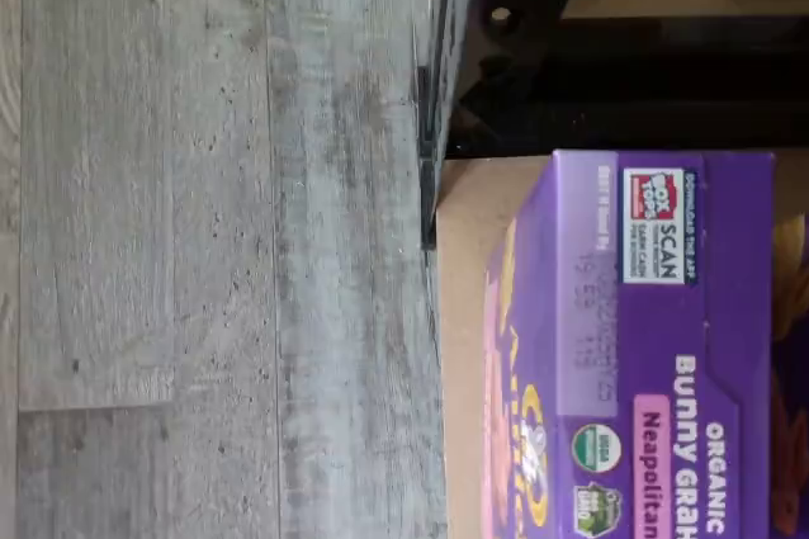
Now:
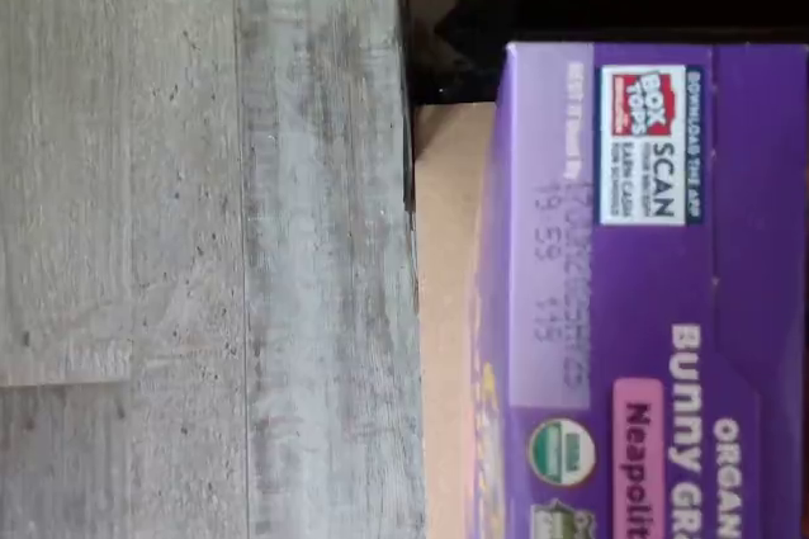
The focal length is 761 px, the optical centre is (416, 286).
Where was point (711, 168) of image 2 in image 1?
[703, 243]
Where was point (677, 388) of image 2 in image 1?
[679, 401]
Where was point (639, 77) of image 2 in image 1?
[650, 177]
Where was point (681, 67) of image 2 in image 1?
[680, 170]
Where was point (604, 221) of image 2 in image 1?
[626, 280]
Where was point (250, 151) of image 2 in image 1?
[281, 196]
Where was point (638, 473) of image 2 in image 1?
[652, 463]
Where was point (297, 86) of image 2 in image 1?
[323, 138]
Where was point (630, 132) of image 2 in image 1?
[644, 216]
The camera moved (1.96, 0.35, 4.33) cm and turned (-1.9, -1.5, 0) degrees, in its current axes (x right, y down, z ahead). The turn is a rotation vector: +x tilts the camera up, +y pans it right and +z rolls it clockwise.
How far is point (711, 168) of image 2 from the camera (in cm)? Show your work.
Match in image 1: (703, 243)
Lens distortion: small
Corrected for the turn = (703, 243) rotated by (1.9, 1.5, 0) degrees = (727, 217)
Shift in y = 217 - 168 = 49 px
Pixels from centre = 217 - 286 = -69 px
Depth = (focal length · move down - pixels from centre · move ahead) / shift = (761 · 0.35 - (-69) · 4.33) / 49 = (266.35 - (-298.77)) / 49 = 565.12 / 49 = 11.5 cm
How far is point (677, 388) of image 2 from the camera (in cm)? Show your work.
Match in image 1: (679, 401)
Lens distortion: small
Corrected for the turn = (679, 401) rotated by (1.9, 1.5, 0) degrees = (700, 376)
Shift in x = 700 - 677 = 23 px
Pixels from centre = 700 - 416 = 284 px
Depth = (focal length · move right - pixels from centre · move ahead) / shift = (761 · 1.96 - 284 · 4.33) / 23 = (1491.56 - 1229.72) / 23 = 261.84 / 23 = 11.4 cm
